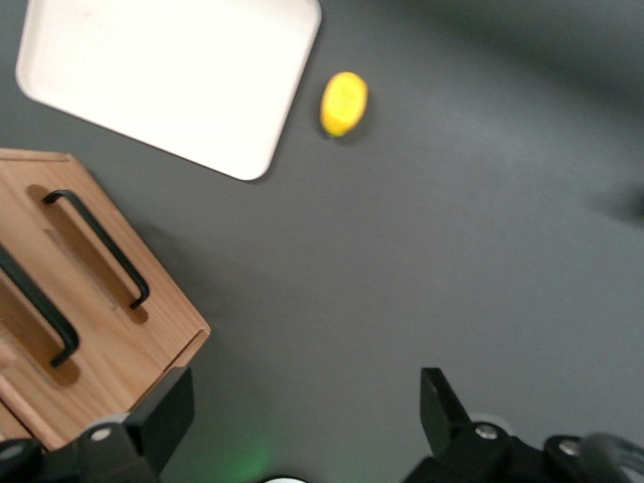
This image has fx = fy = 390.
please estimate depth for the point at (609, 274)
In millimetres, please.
about 579 millimetres
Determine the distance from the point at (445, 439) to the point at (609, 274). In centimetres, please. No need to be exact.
about 61 centimetres
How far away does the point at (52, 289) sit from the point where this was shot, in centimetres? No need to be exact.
about 39 centimetres
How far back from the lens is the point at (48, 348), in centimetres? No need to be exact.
about 34 centimetres
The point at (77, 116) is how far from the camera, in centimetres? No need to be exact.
about 56 centimetres
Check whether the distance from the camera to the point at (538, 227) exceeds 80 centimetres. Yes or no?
no
